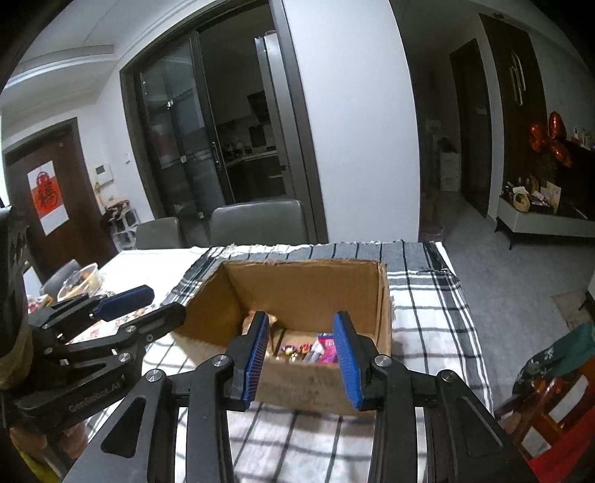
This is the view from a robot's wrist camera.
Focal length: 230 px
The checked cloth at pixel (428, 312) sits 356 millimetres from the camera.
As far as I can tell, point (430, 304) is 371 millimetres from the camera.
The depth gap between point (256, 416) and the farther point (199, 242) is 1712 millimetres.
Between point (305, 144) and point (382, 78), the lens is nearest to point (382, 78).
From the viewpoint of this photo, point (331, 302) is 318 millimetres away.
